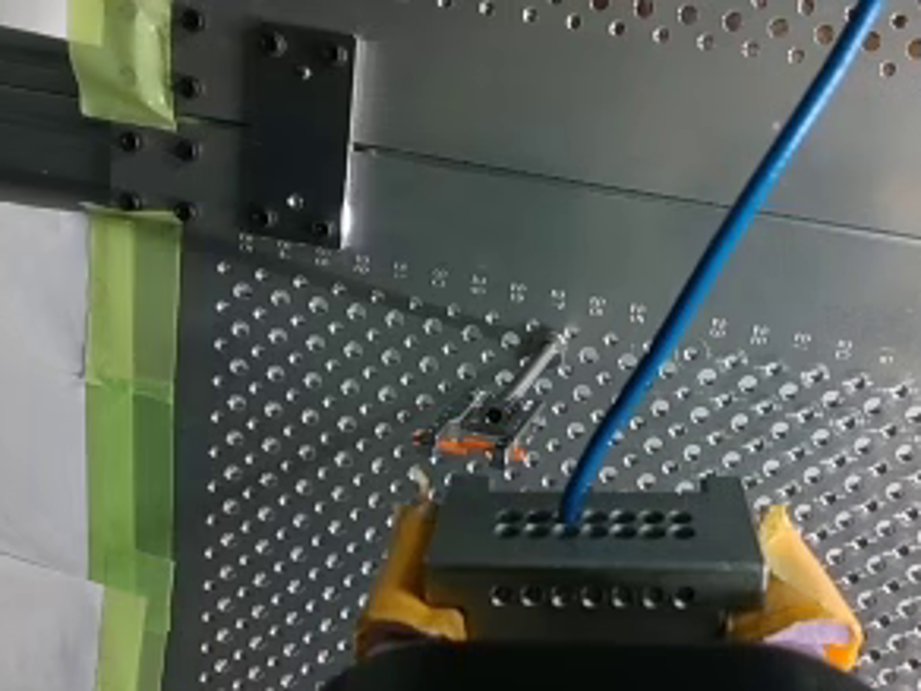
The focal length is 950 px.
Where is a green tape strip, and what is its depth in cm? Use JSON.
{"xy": [124, 102], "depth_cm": 46.4}
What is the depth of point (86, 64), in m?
0.459
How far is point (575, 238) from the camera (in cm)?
45.6
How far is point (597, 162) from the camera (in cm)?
44.4
